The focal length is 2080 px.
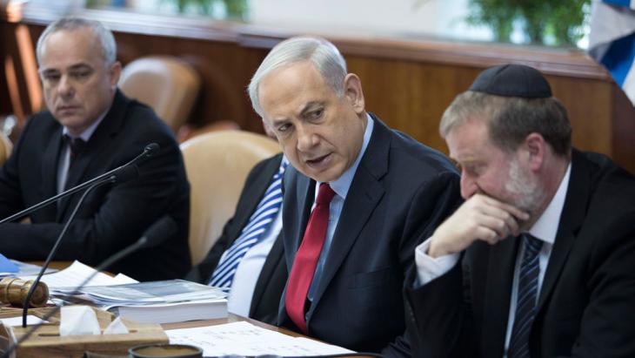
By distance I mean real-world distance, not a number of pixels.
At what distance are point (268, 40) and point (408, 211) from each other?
705cm

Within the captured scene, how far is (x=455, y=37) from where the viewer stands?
11031 mm

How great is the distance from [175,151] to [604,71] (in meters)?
1.68

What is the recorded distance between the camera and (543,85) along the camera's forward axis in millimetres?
4508

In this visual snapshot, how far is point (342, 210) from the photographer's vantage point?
551cm

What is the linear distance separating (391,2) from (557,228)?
34.6ft

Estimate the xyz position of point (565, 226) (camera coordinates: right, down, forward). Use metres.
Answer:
(0.54, 0.10, 4.52)

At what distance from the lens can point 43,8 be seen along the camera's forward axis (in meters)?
16.3

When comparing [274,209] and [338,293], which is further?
[274,209]

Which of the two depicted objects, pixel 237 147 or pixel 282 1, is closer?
pixel 237 147

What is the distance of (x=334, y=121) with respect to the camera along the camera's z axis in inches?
216

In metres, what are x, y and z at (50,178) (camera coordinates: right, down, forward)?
(-1.03, 0.00, 8.03)

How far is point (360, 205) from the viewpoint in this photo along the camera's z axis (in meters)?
5.48

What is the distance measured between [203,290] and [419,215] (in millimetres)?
638

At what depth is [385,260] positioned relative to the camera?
529 cm

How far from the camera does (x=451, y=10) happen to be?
572 inches

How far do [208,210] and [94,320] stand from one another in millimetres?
3556

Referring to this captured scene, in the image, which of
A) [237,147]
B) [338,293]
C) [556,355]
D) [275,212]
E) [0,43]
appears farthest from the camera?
[0,43]

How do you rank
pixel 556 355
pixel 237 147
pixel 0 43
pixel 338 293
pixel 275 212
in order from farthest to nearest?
1. pixel 0 43
2. pixel 237 147
3. pixel 275 212
4. pixel 338 293
5. pixel 556 355

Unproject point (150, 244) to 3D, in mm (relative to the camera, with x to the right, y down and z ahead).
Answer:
(-391, 152, 4871)

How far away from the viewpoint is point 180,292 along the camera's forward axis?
18.0 feet

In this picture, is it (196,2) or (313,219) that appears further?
(196,2)

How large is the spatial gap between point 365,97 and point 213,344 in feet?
19.4
